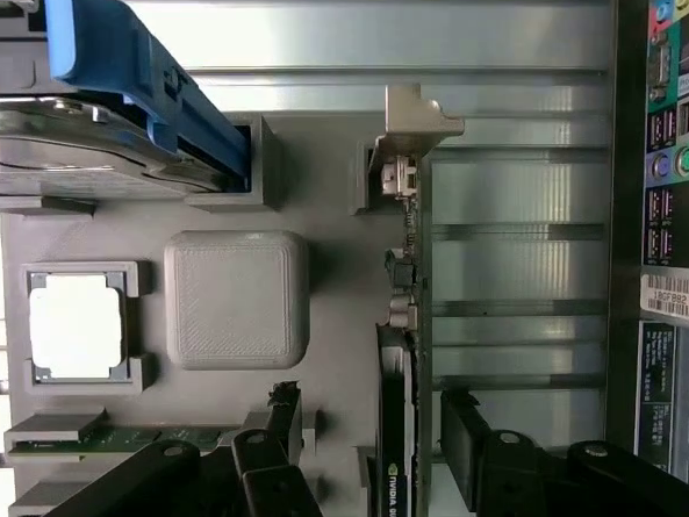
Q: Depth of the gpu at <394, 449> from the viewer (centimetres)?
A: 15.9 cm
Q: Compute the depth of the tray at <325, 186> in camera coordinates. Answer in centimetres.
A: 23.1 cm
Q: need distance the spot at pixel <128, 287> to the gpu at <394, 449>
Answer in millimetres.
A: 147 mm
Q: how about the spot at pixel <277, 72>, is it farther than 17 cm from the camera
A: yes
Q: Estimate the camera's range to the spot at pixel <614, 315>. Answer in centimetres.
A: 22.2 cm
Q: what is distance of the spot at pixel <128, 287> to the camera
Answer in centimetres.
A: 22.1 cm
